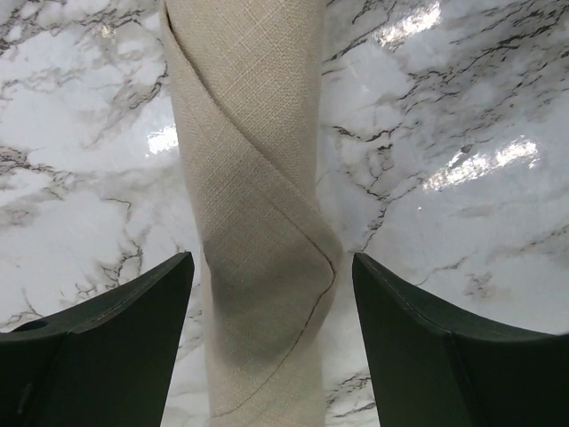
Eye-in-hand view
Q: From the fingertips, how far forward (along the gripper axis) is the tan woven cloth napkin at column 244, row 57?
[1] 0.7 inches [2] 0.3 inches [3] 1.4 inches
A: [3]
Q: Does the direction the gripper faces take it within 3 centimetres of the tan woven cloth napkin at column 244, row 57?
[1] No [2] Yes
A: [1]
